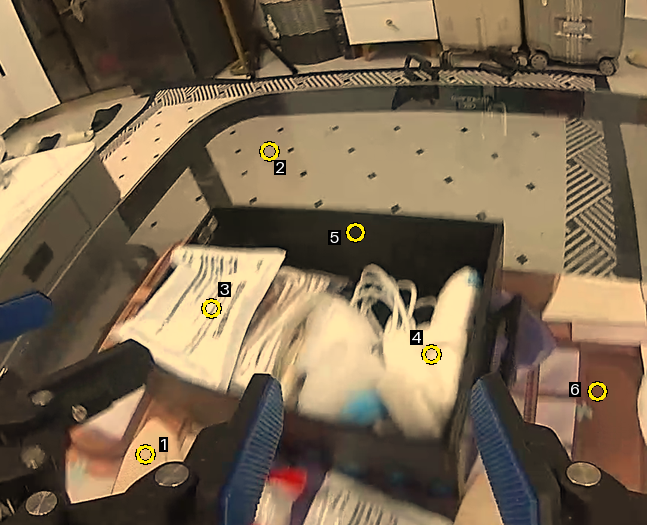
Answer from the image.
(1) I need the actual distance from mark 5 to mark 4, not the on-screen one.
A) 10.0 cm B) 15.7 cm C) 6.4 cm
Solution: A
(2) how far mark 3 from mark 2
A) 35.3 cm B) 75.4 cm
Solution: A
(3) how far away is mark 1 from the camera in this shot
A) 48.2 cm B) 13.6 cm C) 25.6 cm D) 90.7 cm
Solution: C
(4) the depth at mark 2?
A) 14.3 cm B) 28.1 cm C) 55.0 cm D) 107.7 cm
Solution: C
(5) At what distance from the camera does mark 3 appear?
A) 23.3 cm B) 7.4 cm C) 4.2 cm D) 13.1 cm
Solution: A
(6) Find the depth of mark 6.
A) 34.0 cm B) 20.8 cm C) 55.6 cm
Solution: B
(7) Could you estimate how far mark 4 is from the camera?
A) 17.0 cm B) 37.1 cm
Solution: A
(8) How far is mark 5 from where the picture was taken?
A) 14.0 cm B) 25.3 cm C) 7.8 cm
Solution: B
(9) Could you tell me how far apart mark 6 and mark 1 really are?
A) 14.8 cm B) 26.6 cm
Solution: B
